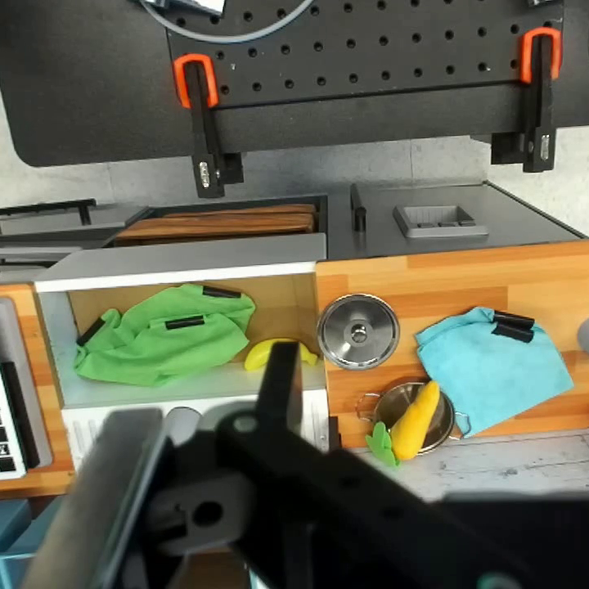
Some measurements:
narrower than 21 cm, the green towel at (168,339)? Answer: yes
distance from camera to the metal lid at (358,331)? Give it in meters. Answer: About 0.737 m from the camera.
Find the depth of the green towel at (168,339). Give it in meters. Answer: Roughly 0.807 m.
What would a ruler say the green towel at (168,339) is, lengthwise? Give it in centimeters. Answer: Maybe 25.3 cm.
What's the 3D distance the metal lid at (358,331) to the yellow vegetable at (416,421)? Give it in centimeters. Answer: 12.9 cm
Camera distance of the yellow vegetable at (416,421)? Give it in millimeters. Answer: Its depth is about 721 mm.
